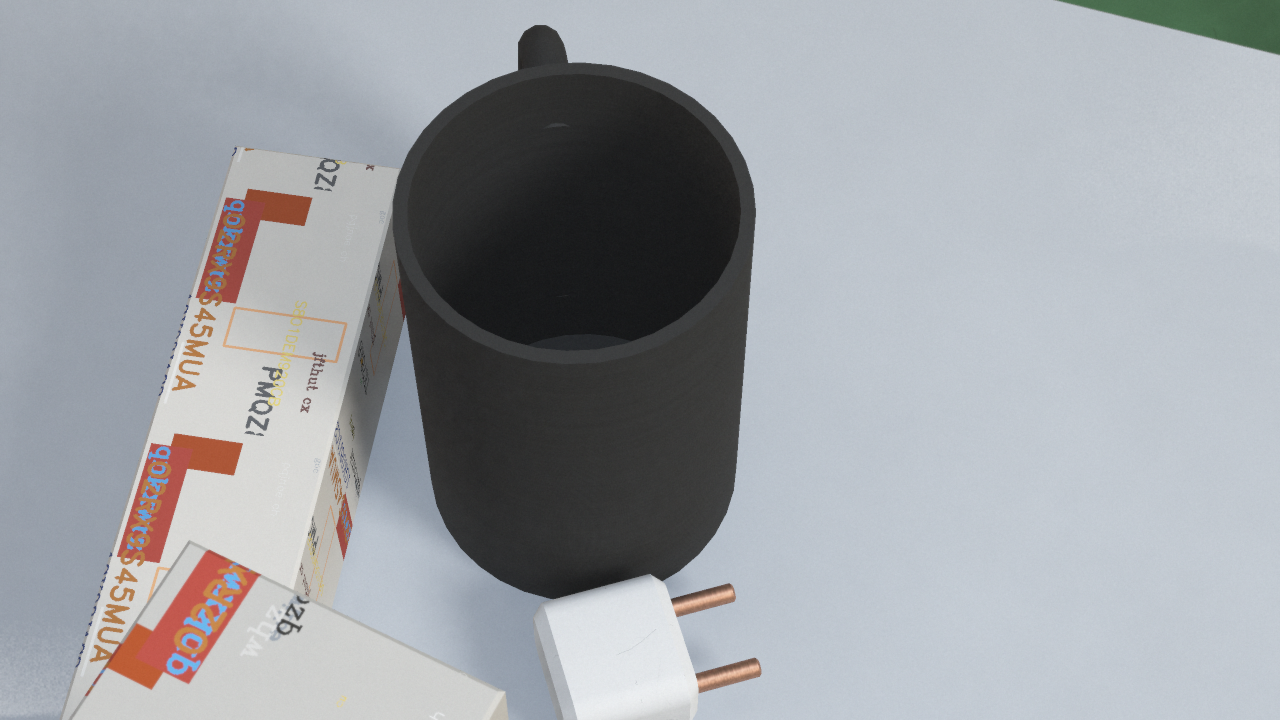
the mug at (572, 262) / the plug at (628, 652) distance - 9.4 cm
camera range to pixel (379, 258) - 55.6 cm
sensor-to-mug at (572, 262) distance - 56.4 cm
est. distance pixel (146, 598) to pixel (672, 635) - 11.3 cm
depth excess of pixel (1182, 151) over the plug at (628, 652) - 9.6 cm
Euclidean distance pixel (784, 653) to pixel (334, 596) - 10.4 cm
